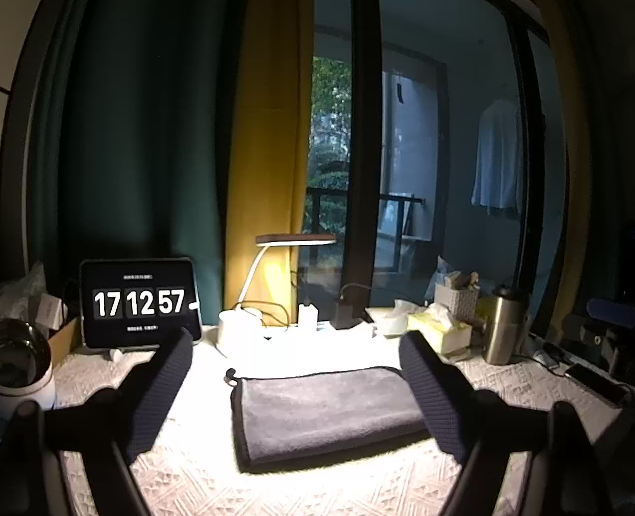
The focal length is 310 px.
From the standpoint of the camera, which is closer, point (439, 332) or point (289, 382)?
point (289, 382)

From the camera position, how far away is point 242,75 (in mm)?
517

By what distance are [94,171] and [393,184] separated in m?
2.46

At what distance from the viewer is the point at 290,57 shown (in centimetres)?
52.8

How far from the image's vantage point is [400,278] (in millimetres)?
2588

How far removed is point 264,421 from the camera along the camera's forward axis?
372mm

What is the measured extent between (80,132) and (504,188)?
2160 mm

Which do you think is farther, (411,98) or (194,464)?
(411,98)

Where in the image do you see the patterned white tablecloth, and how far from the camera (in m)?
[274,505], 0.244 m

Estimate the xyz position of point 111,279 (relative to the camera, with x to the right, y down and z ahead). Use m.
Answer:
(-0.399, 0.045, 0.500)

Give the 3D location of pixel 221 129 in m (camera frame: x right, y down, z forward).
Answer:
(-0.190, -0.261, 0.559)

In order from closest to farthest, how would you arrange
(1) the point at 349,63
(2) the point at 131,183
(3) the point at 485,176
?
(2) the point at 131,183 < (1) the point at 349,63 < (3) the point at 485,176

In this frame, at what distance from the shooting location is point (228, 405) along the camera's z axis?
410 millimetres

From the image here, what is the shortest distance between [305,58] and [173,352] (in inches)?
24.54

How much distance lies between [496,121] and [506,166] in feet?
1.07

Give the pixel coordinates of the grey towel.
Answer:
(324, 409)

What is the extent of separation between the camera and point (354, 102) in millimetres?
782

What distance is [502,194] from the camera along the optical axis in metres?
1.74

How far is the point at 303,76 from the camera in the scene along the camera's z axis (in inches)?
21.44
